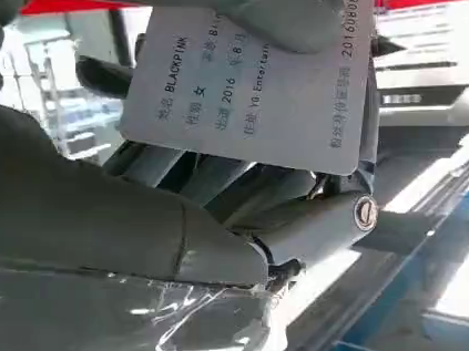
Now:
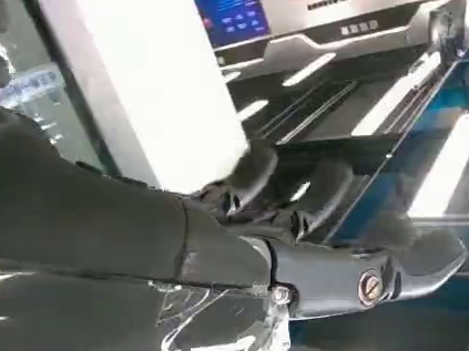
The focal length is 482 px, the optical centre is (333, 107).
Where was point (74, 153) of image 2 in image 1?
hidden
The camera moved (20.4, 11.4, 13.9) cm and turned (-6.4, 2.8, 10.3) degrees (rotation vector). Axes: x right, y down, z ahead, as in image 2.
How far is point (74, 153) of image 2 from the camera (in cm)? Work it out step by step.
Match in image 1: hidden, so can't triangulate
Depth by eye: about 335.5 cm
